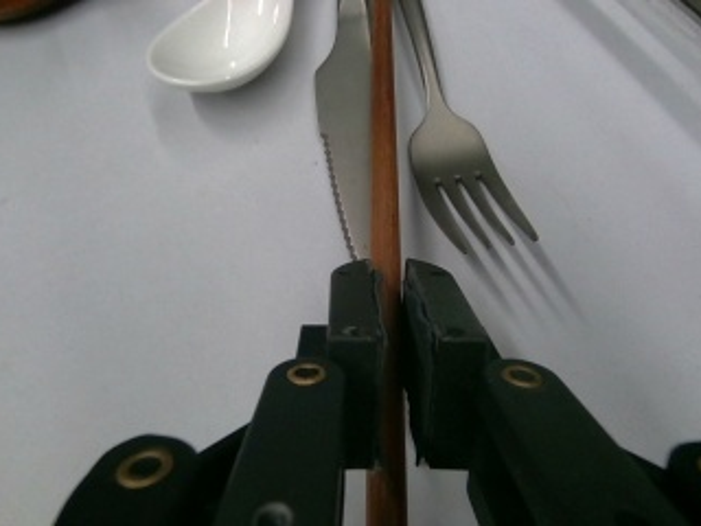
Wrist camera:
How far back from the lens is the steel fork @ x=456, y=154, in cm? Reply in plain English.
Somewhere near 14.4 cm.
Can you tell how far the brown wooden chopstick @ x=382, y=132 is from the camera, in cm? Reply in plain English.
Roughly 13.2 cm from the viewpoint.
which is nearer, the spot at pixel x=20, y=84 or the serrated steel knife @ x=347, y=108
Reply in plain English.
The serrated steel knife @ x=347, y=108.
Please report the distance between the lens and the white table @ x=95, y=272. Measure in cm. Reply in plain English.
Looks like 14.4 cm.
Measure the straight-line distance from the brown wooden chopstick @ x=382, y=132 to the white table @ x=95, y=272. Measure in cm. Reply in plain English.
The distance is about 9.6 cm.
Next, the distance between the steel fork @ x=456, y=154 and the spot at pixel x=283, y=158. Measure in cm. Reply in plain English.
My estimate is 5.4 cm.
